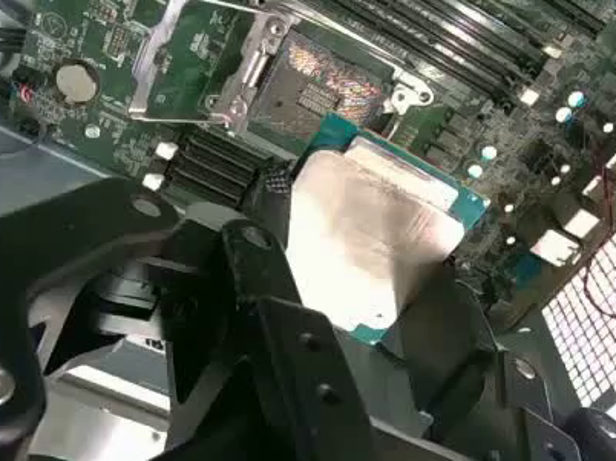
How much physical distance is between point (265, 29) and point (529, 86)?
0.130 metres

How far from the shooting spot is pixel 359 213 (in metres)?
0.142

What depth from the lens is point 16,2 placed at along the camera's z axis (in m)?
0.316

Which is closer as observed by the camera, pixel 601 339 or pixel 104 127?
pixel 601 339

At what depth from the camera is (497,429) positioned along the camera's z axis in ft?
0.320

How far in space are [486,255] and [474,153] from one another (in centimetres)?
6.8

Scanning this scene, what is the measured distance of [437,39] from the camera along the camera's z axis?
300 mm

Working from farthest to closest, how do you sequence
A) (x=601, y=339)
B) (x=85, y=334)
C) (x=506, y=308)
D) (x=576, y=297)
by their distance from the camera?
(x=506, y=308)
(x=576, y=297)
(x=601, y=339)
(x=85, y=334)

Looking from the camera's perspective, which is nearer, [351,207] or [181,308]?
[181,308]

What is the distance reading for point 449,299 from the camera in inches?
5.46

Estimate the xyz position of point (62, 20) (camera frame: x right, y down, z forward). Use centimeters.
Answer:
(-12.0, -10.2, 30.6)

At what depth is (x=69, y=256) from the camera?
8.3 cm

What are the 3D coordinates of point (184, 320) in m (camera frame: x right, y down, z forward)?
(-0.022, 0.016, 0.109)

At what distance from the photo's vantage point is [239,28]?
30.5cm

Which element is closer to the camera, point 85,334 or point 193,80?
point 85,334

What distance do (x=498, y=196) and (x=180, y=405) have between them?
0.915 feet

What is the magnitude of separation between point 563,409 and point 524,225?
107 millimetres

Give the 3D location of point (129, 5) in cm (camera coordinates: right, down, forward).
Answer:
(-8.6, -10.8, 30.0)

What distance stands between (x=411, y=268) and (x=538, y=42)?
0.197 meters

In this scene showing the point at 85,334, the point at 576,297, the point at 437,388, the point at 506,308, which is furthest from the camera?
the point at 506,308

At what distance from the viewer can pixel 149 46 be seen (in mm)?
257

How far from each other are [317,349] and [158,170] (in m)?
0.259

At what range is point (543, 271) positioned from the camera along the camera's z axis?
0.351m
